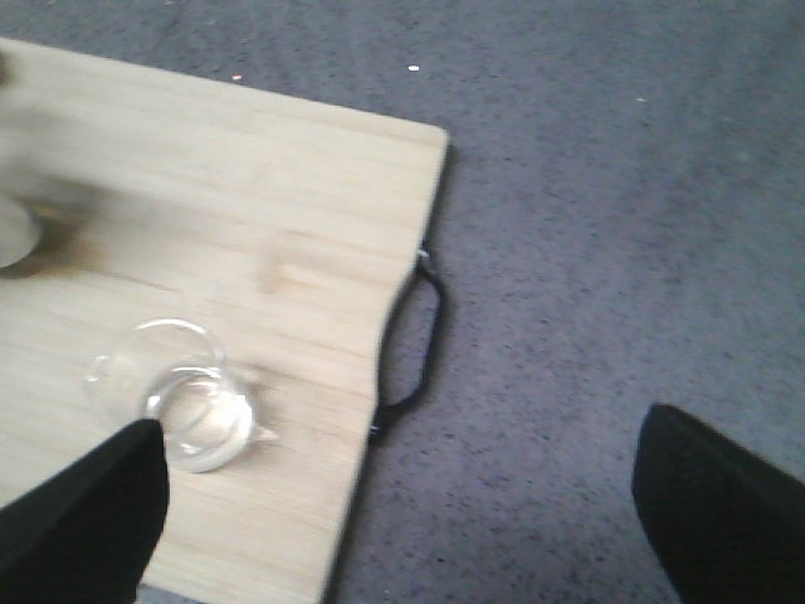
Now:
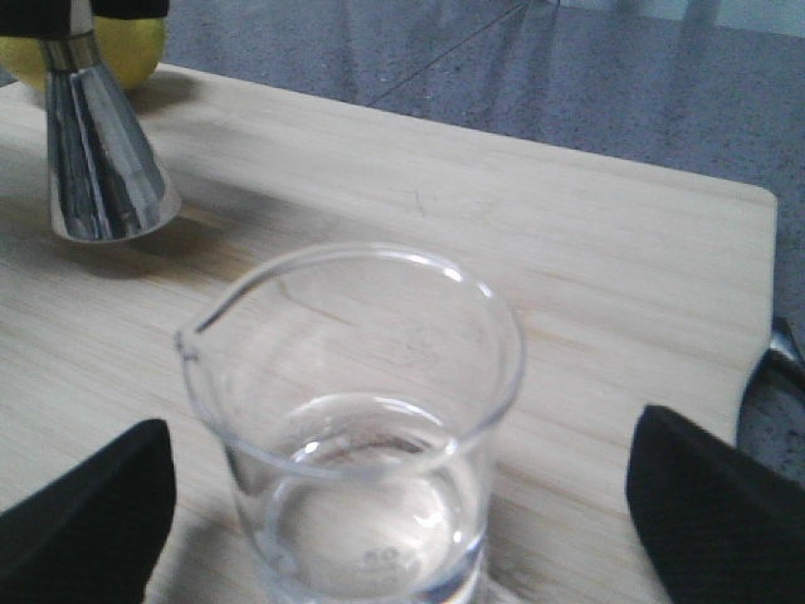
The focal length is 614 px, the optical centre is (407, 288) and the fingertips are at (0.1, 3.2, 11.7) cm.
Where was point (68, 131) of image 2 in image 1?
out of view
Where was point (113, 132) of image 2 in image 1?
out of view
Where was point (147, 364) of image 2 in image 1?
[62, 340]
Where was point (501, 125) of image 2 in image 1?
[272, 55]
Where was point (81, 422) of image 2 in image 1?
[40, 383]
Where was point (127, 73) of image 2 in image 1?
out of view
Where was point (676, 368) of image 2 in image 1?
[360, 292]
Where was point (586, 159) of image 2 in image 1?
[325, 112]
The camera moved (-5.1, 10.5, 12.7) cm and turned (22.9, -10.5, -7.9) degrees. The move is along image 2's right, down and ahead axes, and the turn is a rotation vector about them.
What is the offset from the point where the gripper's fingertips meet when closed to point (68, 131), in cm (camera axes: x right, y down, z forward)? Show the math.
Same point in image 1: out of view, so can't triangulate
Depth ~ 17.9 cm
Right of the camera = (x - centre x) * depth / focal length = (68 - 407) * 17.9 / 614 = -9.9 cm
Down from the camera = (y - centre y) * depth / focal length = (131 - 288) * 17.9 / 614 = -4.6 cm
Offset = (right, down, depth) - fingertips = (-9.9, -4.6, 17.9) - (0.1, 3.2, 11.7) = (-10.0, -7.8, 6.2) cm
Is that point where the fingertips would close? no
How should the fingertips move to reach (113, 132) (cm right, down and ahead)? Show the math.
Same point in image 1: out of view, so can't triangulate
Depth ~ 18.4 cm
Right of the camera = (x - centre x) * depth / focal length = (113 - 407) * 18.4 / 614 = -8.8 cm
Down from the camera = (y - centre y) * depth / focal length = (132 - 288) * 18.4 / 614 = -4.7 cm
Offset = (right, down, depth) - fingertips = (-8.8, -4.7, 18.4) - (0.1, 3.2, 11.7) = (-8.9, -7.9, 6.7) cm
Is that point where the fingertips would close? no
